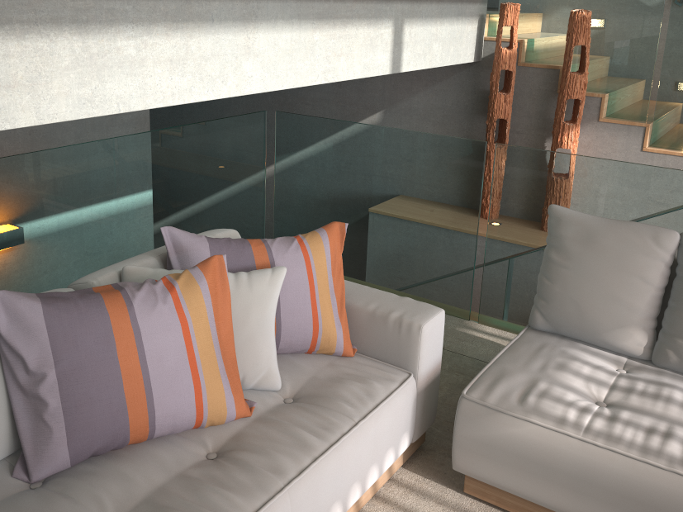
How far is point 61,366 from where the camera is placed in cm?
196

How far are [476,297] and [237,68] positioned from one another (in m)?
3.03

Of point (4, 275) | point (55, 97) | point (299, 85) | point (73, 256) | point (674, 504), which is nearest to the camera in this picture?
point (674, 504)

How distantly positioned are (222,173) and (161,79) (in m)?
1.25

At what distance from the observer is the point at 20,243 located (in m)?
3.08

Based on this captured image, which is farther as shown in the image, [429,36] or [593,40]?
[593,40]

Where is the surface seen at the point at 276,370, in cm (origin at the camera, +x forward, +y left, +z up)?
(246, 22, -38)

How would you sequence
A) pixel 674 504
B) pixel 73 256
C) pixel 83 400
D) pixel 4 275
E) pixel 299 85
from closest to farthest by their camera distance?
1. pixel 83 400
2. pixel 674 504
3. pixel 4 275
4. pixel 73 256
5. pixel 299 85

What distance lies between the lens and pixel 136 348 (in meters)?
2.04

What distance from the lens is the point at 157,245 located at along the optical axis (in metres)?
3.79

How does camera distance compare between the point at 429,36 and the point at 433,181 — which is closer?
the point at 433,181

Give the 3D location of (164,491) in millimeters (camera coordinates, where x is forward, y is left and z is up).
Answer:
(1956, 463, -614)

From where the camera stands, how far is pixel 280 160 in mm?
4385

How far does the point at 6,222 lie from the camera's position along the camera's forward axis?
3001mm

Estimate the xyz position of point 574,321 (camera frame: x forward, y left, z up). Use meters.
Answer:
(2.87, -0.89, -0.25)

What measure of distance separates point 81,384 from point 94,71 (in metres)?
1.20

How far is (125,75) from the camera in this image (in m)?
2.71

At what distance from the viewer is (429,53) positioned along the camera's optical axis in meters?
4.82

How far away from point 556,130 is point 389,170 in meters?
1.88

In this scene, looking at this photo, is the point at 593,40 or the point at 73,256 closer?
the point at 73,256

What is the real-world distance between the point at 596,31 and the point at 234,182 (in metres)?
2.91

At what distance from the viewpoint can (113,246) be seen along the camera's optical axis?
353 centimetres

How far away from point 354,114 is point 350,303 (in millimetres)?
3923
